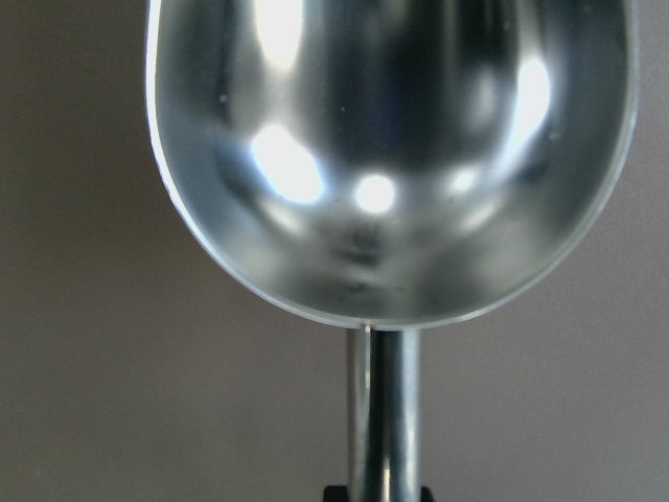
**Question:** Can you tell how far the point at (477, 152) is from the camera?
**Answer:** 13.3 cm

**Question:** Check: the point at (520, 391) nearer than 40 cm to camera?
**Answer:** yes

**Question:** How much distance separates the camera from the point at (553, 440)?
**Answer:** 20.7 cm

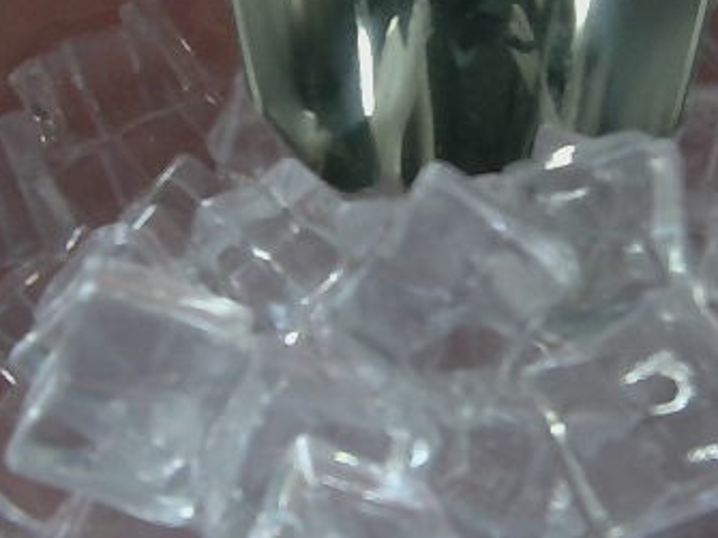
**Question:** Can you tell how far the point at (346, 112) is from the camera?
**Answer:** 13.6 cm

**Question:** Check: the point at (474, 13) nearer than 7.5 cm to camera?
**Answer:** no

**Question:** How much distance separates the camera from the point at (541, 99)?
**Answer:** 12.5 cm

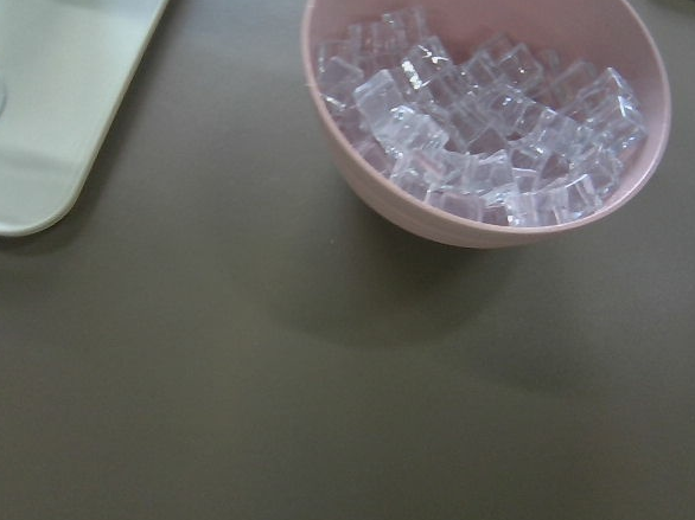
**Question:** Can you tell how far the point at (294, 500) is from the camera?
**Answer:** 27.8 cm

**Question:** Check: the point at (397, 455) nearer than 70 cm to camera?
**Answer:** yes

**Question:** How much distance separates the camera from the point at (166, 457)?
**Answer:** 27.6 cm

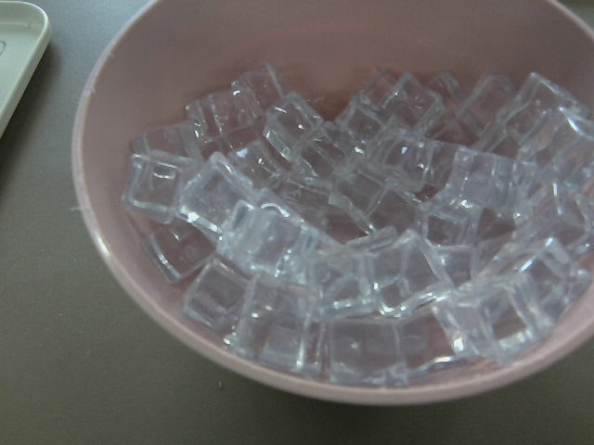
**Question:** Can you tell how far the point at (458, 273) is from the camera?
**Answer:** 16.8 cm

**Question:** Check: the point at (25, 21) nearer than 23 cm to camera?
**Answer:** no

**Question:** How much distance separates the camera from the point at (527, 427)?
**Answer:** 19.3 cm

